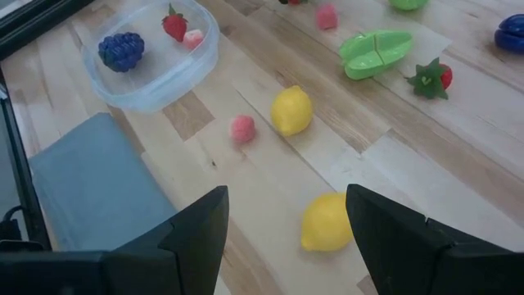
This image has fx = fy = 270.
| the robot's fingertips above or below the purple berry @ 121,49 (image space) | below |
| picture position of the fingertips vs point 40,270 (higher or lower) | higher |
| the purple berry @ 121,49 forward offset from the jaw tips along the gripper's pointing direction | 28.0 cm |
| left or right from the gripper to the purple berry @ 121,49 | left |
